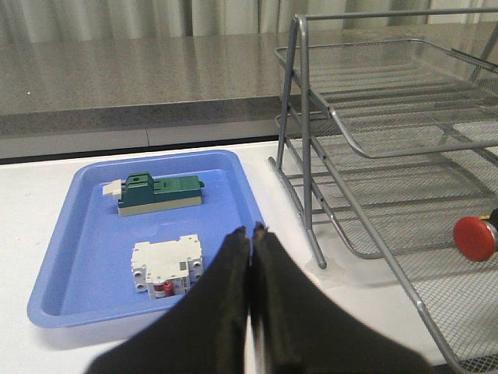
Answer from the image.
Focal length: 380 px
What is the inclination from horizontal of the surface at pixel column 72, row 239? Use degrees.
65
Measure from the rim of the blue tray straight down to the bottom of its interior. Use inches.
1.2
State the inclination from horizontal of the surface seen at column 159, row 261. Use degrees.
1
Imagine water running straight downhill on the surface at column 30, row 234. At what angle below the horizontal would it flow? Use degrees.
0
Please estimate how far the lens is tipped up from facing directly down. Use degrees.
57
